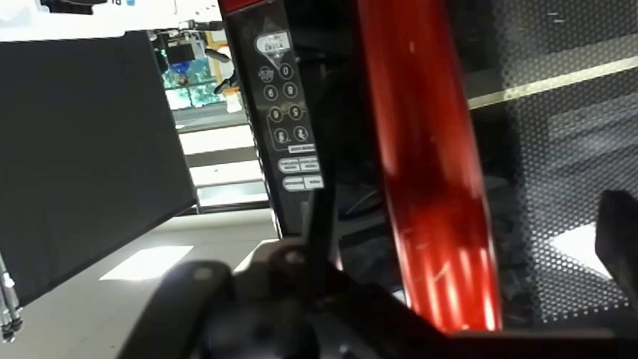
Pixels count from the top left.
Give the depth of the curved red handle @ <419, 88> relative to the camera.
Estimated at 13.9 cm.
Judging from the image, how far is the surface at <350, 165> from the curved red handle @ <419, 88>?
I'd say 4.2 cm.
The surface at <350, 165> or the surface at <161, 168>, which one's closer?
The surface at <350, 165> is nearer the lens.
Camera-to-surface at <458, 122> range?
14.1 cm.
What's the camera depth reading for the surface at <54, 154>?
I'd estimate 153.2 cm.
So how far away from us is the surface at <362, 163> in this picture?
The camera is 17.2 cm from the surface at <362, 163>.
Is the surface at <362, 144> more remote from the camera than the surface at <146, 24>?
nope
How much distance lies between the surface at <146, 24> and the surface at <362, 163>, point to point?
About 130.0 cm apart.
